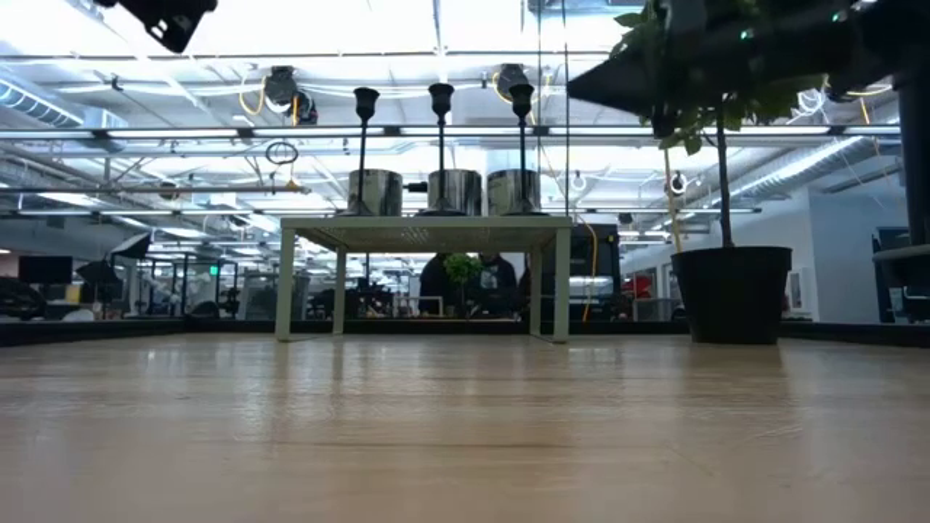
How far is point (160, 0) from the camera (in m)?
0.369
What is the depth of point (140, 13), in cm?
38.8
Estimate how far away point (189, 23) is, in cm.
45.1
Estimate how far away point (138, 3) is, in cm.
37.4
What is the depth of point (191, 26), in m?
0.451
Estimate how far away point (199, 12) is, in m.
0.454
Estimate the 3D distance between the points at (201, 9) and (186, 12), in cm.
1.3
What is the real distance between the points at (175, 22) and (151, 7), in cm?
8.2
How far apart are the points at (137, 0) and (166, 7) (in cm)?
2.1
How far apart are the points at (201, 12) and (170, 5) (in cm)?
9.3
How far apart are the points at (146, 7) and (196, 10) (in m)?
0.084
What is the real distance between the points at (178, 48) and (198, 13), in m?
0.040
